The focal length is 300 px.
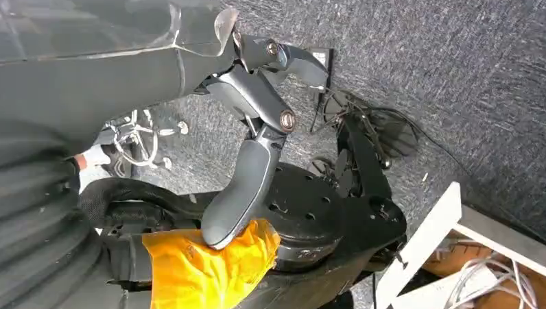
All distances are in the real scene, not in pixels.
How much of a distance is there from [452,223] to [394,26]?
42.4 cm

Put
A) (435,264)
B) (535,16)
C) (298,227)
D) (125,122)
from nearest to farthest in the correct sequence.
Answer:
(298,227) < (535,16) < (435,264) < (125,122)

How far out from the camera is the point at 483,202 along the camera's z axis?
64.0 centimetres

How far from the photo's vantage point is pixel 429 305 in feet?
2.131

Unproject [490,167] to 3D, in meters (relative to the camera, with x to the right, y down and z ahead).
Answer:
(0.464, 0.028, 0.611)

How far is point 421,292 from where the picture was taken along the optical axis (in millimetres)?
659

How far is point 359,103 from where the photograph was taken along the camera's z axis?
0.701 meters

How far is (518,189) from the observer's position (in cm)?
59.8

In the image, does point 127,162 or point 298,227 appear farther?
point 127,162

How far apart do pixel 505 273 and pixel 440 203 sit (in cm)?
18.5

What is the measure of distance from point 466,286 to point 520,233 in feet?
0.536

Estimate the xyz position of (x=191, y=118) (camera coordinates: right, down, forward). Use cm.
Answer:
(-28.6, -12.4, 103.2)

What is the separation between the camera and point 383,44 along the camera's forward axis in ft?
2.099

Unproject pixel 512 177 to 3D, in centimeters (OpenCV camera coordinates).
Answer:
(50.0, 4.7, 59.6)

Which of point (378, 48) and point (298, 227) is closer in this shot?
point (298, 227)

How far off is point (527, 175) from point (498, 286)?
0.241 m

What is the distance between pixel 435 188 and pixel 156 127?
968 millimetres

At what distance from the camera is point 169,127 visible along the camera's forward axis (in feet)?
3.631

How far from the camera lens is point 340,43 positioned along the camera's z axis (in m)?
0.688

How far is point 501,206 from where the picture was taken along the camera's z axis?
24.55 inches

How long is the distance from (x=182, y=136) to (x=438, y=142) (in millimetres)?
833

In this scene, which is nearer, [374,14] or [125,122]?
[374,14]

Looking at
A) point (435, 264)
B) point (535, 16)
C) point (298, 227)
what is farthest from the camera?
point (435, 264)
